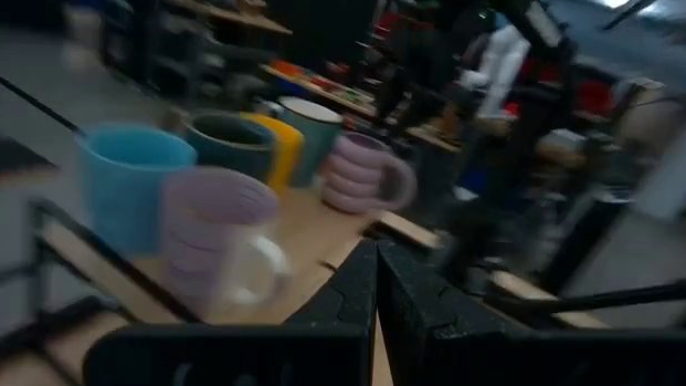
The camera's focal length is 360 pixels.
Q1. closest to cam between pixel (x=105, y=43) and pixel (x=662, y=177)?
A1. Pixel (x=105, y=43) is nearer the lens.

Q2. What distance separates pixel (x=664, y=30) from pixel (x=662, y=177)?
A2. I'd say 5.7 ft.

Q3. Who's farther from the camera here, pixel (x=664, y=30) or pixel (x=114, y=308)?
A3. Pixel (x=664, y=30), by depth.

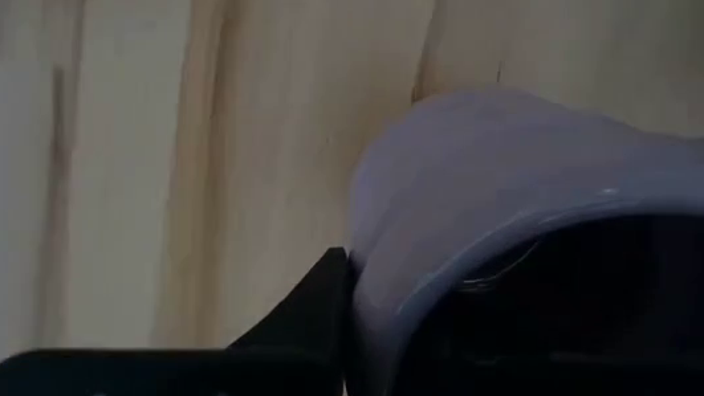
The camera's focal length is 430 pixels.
Q4. What distance separates pixel (x=21, y=221) from pixel (x=143, y=209)?
A4. I'd say 0.2 ft.

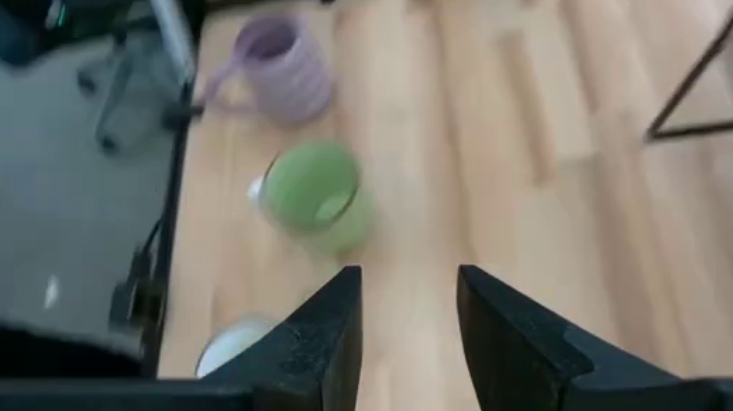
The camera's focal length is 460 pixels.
Q5. What distance separates pixel (x=395, y=266) from pixel (x=238, y=187)?
A5. I'd say 0.7 ft.

